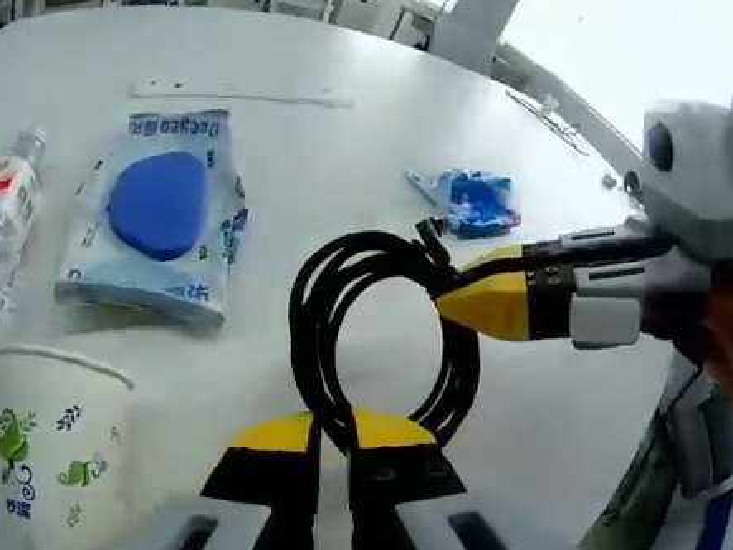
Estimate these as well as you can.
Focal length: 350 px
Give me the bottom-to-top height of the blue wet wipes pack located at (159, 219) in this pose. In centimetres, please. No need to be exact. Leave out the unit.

3

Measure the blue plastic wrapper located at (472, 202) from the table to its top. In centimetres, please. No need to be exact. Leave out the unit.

3

